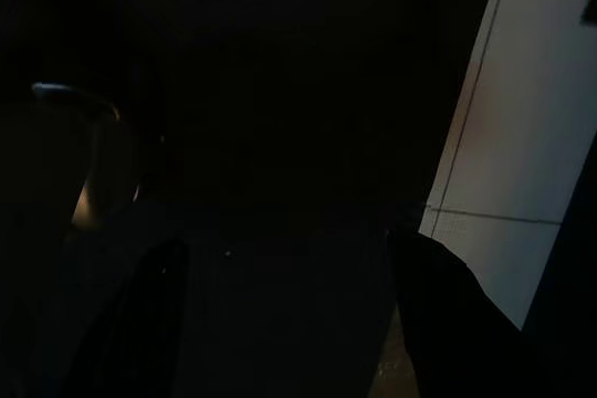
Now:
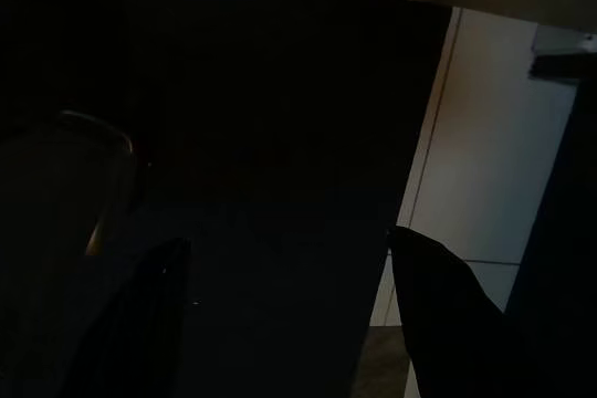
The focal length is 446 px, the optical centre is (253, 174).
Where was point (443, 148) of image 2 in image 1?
[487, 97]
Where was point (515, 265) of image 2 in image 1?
[556, 225]
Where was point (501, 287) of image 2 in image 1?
[539, 247]
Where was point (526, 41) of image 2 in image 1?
out of view
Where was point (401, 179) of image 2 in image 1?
[443, 129]
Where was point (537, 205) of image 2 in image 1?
[581, 160]
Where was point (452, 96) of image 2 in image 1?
[499, 42]
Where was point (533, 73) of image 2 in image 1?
[586, 18]
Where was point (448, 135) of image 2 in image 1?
[492, 83]
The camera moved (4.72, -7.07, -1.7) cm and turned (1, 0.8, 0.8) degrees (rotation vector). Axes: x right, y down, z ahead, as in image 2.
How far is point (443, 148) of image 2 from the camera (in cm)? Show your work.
Same point in image 1: (487, 97)
Lens distortion: small
With the camera's turn undone = (487, 97) rotated by (-1, -0.8, -0.8) degrees = (477, 102)
Parallax in y = 102 - 148 = -46 px
Pixels from centre = 102 - 174 = -72 px
Depth = (focal length × move down - pixels from centre × move ahead) / parallax = (446 × (-7.07) - (-72) × (-1.7)) / (-46) = (-3153.22 - 122.4) / (-46) = -3275.62 / (-46) = 71.2 cm
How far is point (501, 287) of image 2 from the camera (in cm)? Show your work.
Same point in image 1: (539, 247)
Lens distortion: small
With the camera's turn undone = (539, 247) rotated by (-1, -0.8, -0.8) degrees = (532, 250)
Parallax in y = 250 - 287 = -37 px
Pixels from centre = 250 - 174 = 76 px
Depth = (focal length × move down - pixels from centre × move ahead) / parallax = (446 × (-7.07) - 76 × (-1.7)) / (-37) = (-3153.22 - (-129.2)) / (-37) = -3024.02 / (-37) = 81.7 cm
